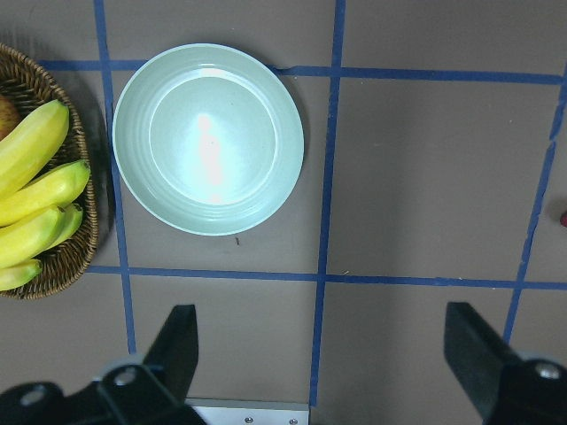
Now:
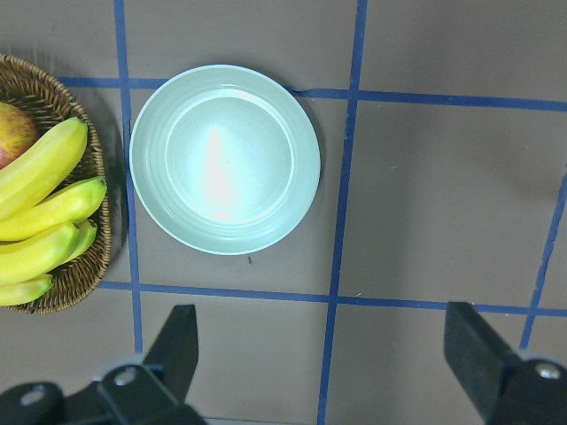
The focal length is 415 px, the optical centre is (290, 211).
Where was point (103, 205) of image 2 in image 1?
[87, 189]
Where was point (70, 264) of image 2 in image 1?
[58, 249]
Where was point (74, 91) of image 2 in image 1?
[55, 74]
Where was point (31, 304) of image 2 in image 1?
[20, 289]
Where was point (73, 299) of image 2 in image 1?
[62, 284]
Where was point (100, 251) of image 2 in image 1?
[87, 235]
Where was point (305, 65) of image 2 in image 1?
[286, 42]
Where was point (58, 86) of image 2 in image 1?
[37, 69]
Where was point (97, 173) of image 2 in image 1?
[80, 157]
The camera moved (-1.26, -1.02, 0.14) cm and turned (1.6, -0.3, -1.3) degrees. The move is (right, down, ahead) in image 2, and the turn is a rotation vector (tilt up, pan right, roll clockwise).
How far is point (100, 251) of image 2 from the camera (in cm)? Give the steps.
Match in image 1: (87, 235)
Lens distortion: small
With the camera's turn undone = (87, 235) rotated by (-1.6, 0.3, 1.3) degrees = (89, 242)
Parallax in x = 89 - 100 = -11 px
Pixels from centre = 89 - 290 = -201 px
Depth = (focal length * move right - pixels from centre * move ahead) / parallax = (415 * (-1.26) - (-201) * 0.14) / (-11) = (-522.9 - (-28.14)) / (-11) = -494.76 / (-11) = 45.0 cm
